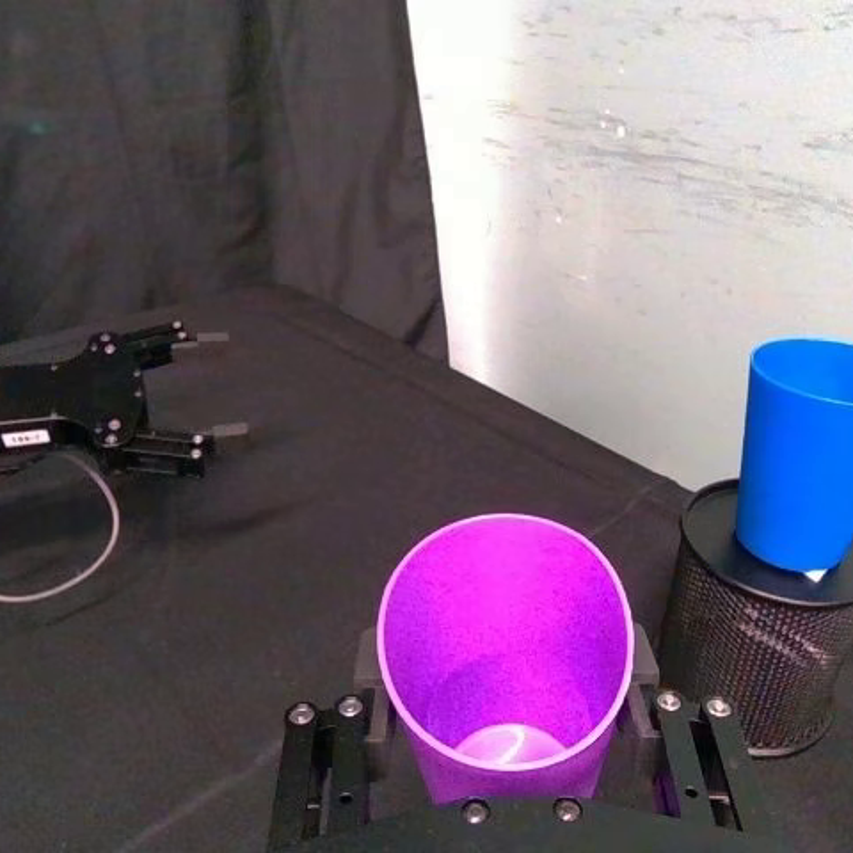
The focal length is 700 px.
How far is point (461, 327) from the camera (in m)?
1.124
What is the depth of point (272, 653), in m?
0.374
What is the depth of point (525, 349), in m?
1.016
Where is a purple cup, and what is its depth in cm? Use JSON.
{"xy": [507, 638], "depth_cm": 17.6}
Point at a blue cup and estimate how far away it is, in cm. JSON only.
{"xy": [834, 407], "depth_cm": 24.2}
